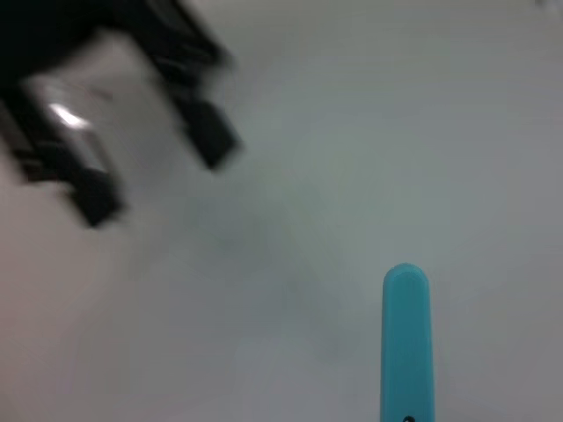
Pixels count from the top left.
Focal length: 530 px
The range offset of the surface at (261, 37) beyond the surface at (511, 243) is 2.0 inches.
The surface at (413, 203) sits 11.3 inches from the camera.
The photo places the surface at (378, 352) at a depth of 10.6 inches.
